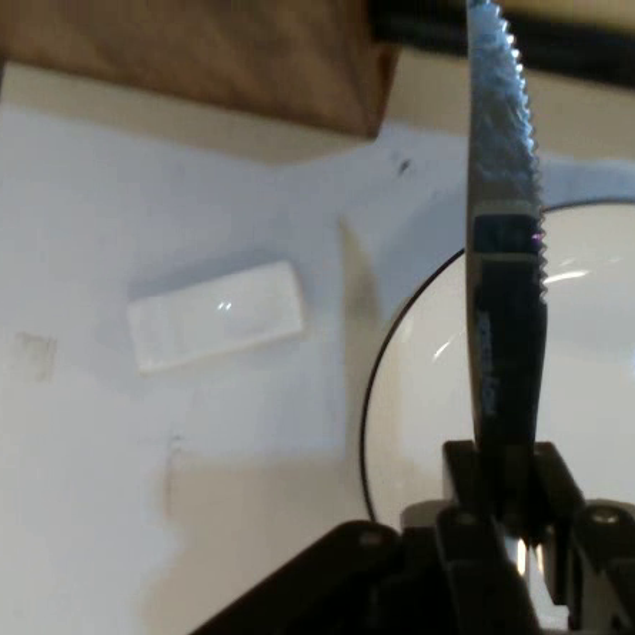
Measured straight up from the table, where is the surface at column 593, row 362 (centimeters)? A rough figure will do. Its height is 0 cm.
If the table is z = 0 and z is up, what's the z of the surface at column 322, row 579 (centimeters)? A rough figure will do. It's 24 cm up.
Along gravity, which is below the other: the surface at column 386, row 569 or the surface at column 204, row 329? The surface at column 204, row 329 is lower.
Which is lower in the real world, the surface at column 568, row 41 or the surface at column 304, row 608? It's the surface at column 568, row 41.
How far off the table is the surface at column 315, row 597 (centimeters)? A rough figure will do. Its height is 24 cm.
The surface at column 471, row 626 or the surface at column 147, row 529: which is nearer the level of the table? The surface at column 147, row 529 is lower.
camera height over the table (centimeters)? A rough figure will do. The camera is at 36 cm.
